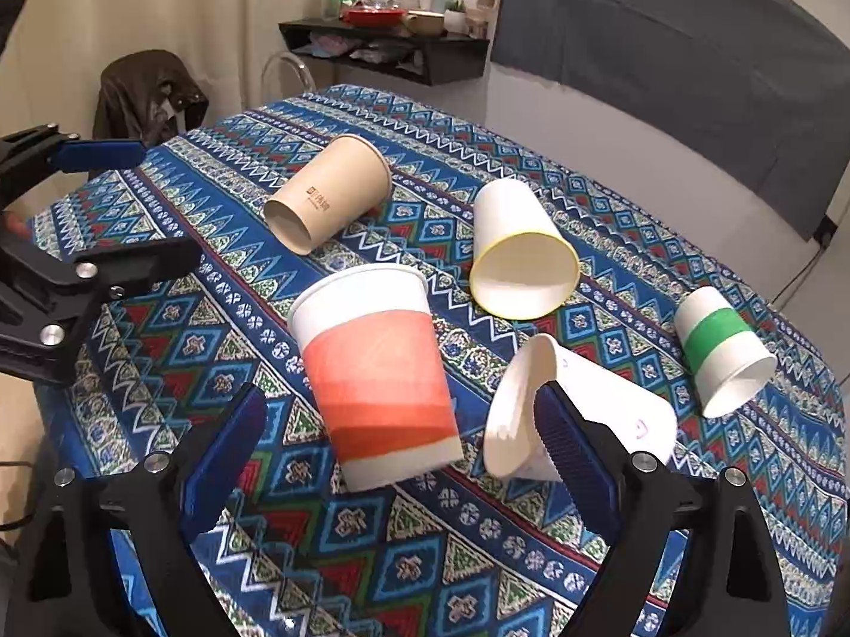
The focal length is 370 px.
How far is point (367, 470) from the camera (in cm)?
13.1
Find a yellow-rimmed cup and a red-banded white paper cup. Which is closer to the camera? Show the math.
Yellow-rimmed cup: pixel (524, 274), depth ≈ 23.5 cm
Red-banded white paper cup: pixel (361, 328), depth ≈ 15.3 cm
Depths: 15.3 < 23.5
Answer: red-banded white paper cup
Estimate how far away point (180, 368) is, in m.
0.20
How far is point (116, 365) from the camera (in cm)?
18.7
